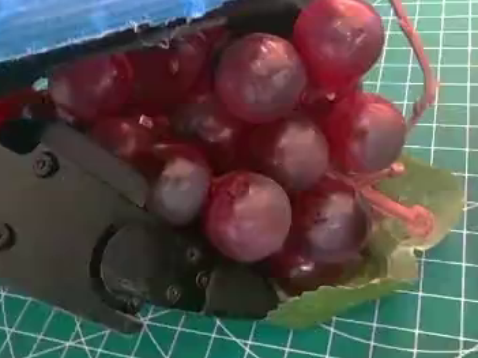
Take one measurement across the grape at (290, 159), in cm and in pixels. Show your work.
True span ≈ 1.5 cm
Edge pixels: (279, 122), (300, 189)
Span in the image = √((300 - 279)² + (189 - 122)²) = 70 px
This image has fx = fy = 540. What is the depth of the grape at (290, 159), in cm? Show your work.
Distance from the camera = focal length × true span / span in the image = 540 × 1.5 / 70 = 11.6 cm
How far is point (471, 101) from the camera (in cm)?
16.8
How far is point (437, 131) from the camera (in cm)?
16.3
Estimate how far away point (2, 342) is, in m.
0.144
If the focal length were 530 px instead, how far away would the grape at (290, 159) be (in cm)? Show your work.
Distance from the camera = focal length × true span / span in the image = 530 × 1.5 / 70 = 11.4 cm
